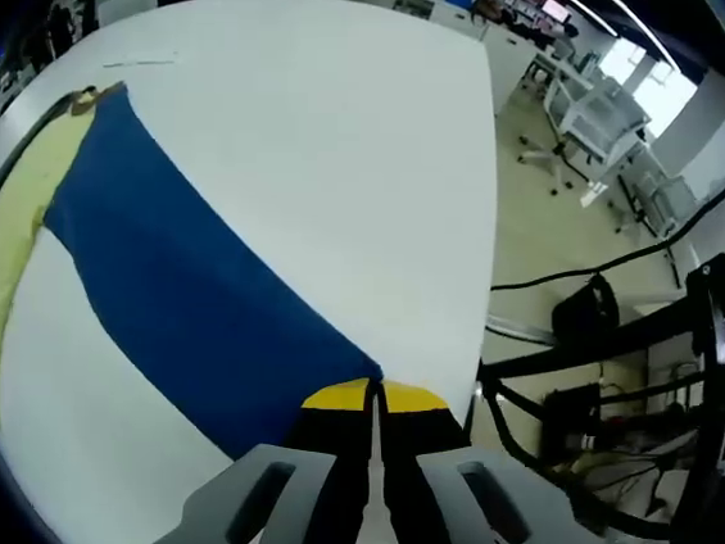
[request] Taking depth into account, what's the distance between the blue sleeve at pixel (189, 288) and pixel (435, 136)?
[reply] roughly 23.5 centimetres
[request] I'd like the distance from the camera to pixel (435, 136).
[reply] roughly 22.7 centimetres
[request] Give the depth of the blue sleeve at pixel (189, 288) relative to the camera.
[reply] roughly 12.9 centimetres
